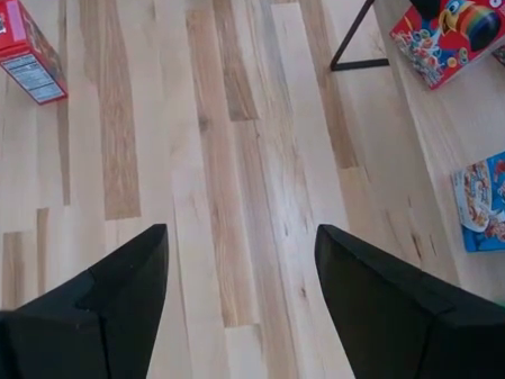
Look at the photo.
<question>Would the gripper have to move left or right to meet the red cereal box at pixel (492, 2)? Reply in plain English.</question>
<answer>Horizontally, the red cereal box at pixel (492, 2) is offset from the gripper to the right.</answer>
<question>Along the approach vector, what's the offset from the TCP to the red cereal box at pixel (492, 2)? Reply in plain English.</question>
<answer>Measured along the approach axis, the fingertips are short of the red cereal box at pixel (492, 2) by 8.2 in.</answer>
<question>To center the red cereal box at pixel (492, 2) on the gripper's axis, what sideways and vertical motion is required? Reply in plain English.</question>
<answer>To center the red cereal box at pixel (492, 2) on the tool axis, the gripper moves 8.0 in right and 3.3 in up.</answer>
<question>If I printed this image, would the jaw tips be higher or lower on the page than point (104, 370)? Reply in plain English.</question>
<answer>In the image, the jaw tips appear higher than point (104, 370).</answer>
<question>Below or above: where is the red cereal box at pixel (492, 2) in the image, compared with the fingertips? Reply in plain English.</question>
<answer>The red cereal box at pixel (492, 2) appears above the fingertips in the image.</answer>
